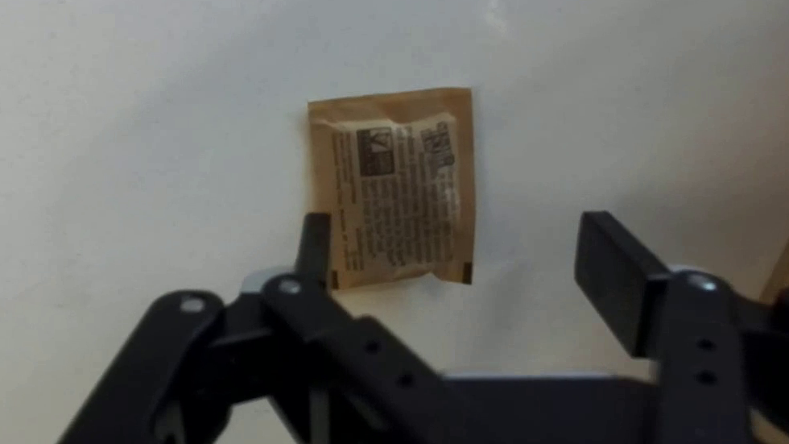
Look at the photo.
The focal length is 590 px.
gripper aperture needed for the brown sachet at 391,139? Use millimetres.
52 mm, roughly.
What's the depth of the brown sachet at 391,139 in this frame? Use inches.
It's 7.2 in away.
